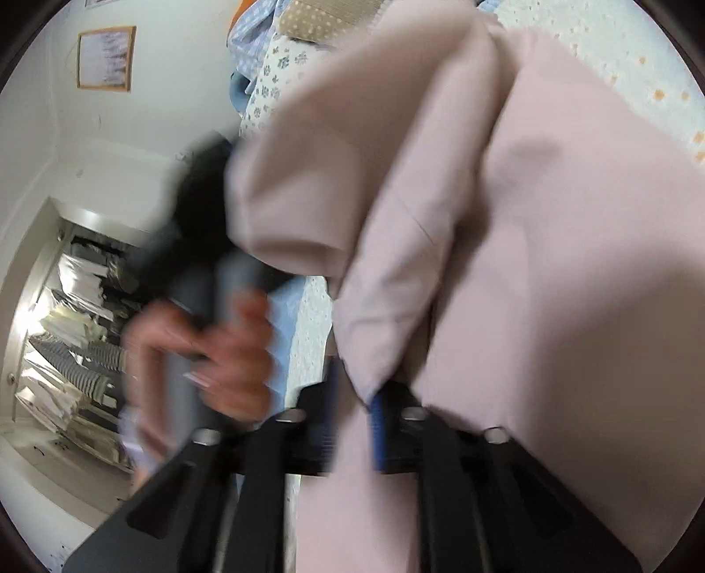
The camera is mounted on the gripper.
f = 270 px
How much farther off is pixel (200, 115) than pixel (182, 414)? (Unit: m) Tell me briefly.
=> Approximately 0.900 metres.
How far from the camera would you say pixel (411, 452) is? (Unit: m) Tell me briefly.
=> It's 0.070 metres away.
Where along the depth axis is pixel (167, 102), counting from the camera? (Unit: m) Tell me briefly.
=> Somewhere near 0.906 metres.
